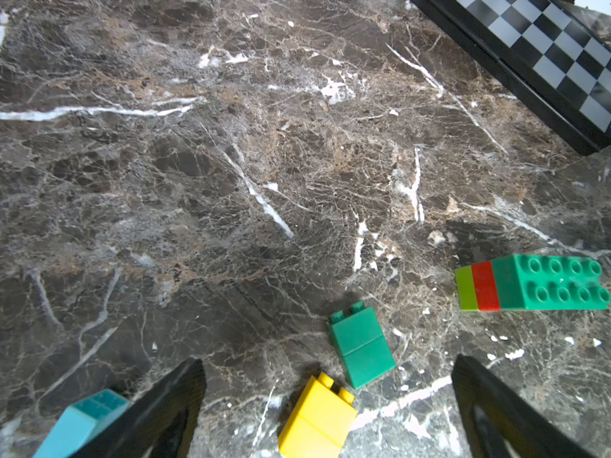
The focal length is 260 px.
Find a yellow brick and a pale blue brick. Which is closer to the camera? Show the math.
Yellow brick: at (316, 420), depth ≈ 15.0 cm
Pale blue brick: at (80, 424), depth ≈ 11.8 cm
Depths: 11.8 < 15.0
Closer to the camera: pale blue brick
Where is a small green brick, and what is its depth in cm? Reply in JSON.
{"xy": [362, 348], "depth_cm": 16.7}
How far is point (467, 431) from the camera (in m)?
0.087
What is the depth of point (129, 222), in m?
0.177
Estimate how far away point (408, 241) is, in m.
0.216
